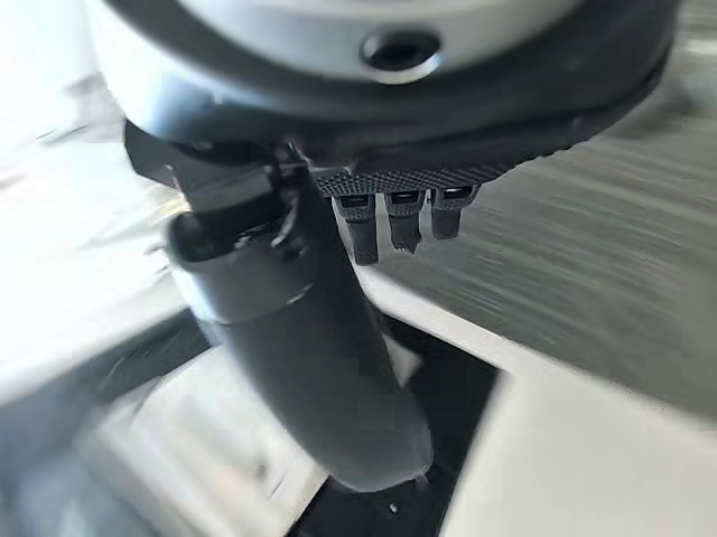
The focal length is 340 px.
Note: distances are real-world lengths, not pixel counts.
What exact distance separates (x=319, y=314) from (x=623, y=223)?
632mm

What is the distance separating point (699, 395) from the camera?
0.56 meters

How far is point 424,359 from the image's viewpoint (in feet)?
1.97

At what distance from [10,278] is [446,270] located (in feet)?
2.77

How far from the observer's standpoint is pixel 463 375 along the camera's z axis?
57.9 cm

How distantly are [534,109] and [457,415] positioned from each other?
1.722ft

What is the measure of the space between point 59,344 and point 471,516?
2.134ft

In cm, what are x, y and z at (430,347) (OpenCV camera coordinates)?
(13.7, 12.8, 63.3)

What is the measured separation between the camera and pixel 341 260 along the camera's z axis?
67 millimetres

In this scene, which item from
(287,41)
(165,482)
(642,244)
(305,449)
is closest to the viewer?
(287,41)

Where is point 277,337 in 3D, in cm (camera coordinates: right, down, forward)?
(-1.4, 1.0, 5.9)

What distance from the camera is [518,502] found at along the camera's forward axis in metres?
0.41

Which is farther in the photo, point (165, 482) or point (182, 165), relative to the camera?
point (165, 482)

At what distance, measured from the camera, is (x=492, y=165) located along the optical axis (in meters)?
0.06

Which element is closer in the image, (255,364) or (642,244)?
(255,364)

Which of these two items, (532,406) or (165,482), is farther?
(532,406)

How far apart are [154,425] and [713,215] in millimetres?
814

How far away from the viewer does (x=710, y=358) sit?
535 mm

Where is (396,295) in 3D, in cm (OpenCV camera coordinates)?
(8.7, 3.8, 76.9)

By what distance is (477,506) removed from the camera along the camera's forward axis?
1.320 ft

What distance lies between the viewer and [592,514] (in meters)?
0.41

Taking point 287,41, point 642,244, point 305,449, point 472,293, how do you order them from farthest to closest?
point 472,293, point 642,244, point 305,449, point 287,41

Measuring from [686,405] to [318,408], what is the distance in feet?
2.60
